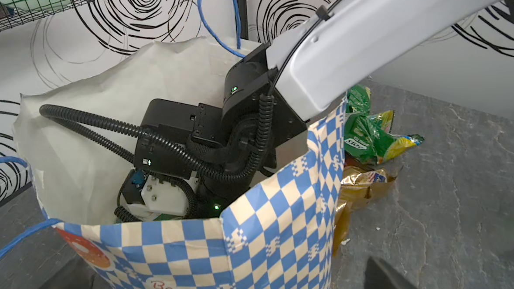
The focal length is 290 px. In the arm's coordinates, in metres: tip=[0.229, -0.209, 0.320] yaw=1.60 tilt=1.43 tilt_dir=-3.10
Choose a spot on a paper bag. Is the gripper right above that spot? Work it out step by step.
Paper bag: pixel (223, 283)
Going straight down, the gripper lands: below the image
Gap right in the image ≈ -0.011 m
Gap up in the image ≈ 0.039 m
Image right, in the arm's axes = (cos(yaw), sin(yaw)) = (cos(1.60), sin(1.60)) = (-0.029, 1.000)
Image up, in the arm's axes = (-sin(yaw), cos(yaw)) = (-1.000, -0.029)
Move = gap right * image right + gap up * image up = -0.011 * (-0.029, 1.000) + 0.039 * (-1.000, -0.029) = (-0.039, -0.012) m
New position = tip + move = (0.229, -0.209) + (-0.039, -0.012) = (0.190, -0.221) m
Distance to move = sqrt((-0.039)^2 + (-0.012)^2) = 0.041 m
Lined up (within 0.02 m)? 0.041 >= 0.02, so no
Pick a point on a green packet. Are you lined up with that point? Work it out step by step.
Green packet: pixel (371, 145)
Going straight down, the gripper lands: below the image
Gap right in the image ≈ 0.214 m
Gap up in the image ≈ 0.305 m
Image right, in the arm's axes = (cos(yaw), sin(yaw)) = (cos(1.60), sin(1.60)) = (-0.029, 1.000)
Image up, in the arm's axes = (-sin(yaw), cos(yaw)) = (-1.000, -0.029)
Move = gap right * image right + gap up * image up = 0.214 * (-0.029, 1.000) + 0.305 * (-1.000, -0.029) = (-0.311, 0.205) m
New position = tip + move = (0.229, -0.209) + (-0.311, 0.205) = (-0.082, -0.004) m
Distance to move = sqrt((-0.311)^2 + 0.205^2) = 0.372 m
Lined up (within 0.02 m)? 0.372 >= 0.02, so no
